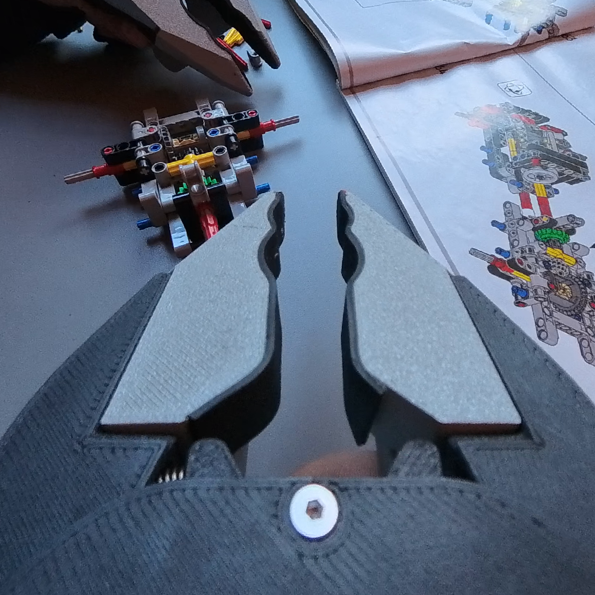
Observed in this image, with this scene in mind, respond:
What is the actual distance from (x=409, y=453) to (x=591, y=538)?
23mm

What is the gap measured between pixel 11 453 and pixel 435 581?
0.197ft

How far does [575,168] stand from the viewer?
200mm

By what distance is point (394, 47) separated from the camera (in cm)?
23.9

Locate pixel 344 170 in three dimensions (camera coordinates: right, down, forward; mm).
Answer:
(27, -76, 222)

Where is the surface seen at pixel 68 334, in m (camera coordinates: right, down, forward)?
(-0.105, 0.014, 0.196)

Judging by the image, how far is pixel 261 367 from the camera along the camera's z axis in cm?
7.6

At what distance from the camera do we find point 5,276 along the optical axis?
0.703ft

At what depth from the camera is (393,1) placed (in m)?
0.276

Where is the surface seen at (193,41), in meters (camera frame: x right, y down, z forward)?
(-0.061, -0.153, 0.219)

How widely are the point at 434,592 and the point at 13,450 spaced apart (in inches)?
2.35

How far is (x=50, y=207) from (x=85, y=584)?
23.3 centimetres

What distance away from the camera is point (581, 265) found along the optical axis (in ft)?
0.585

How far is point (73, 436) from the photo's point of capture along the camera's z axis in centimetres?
6.7

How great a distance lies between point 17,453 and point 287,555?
1.68 inches

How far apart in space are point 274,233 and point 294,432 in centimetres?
8.9

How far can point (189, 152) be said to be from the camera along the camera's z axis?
214 millimetres

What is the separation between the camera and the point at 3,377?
0.625 ft
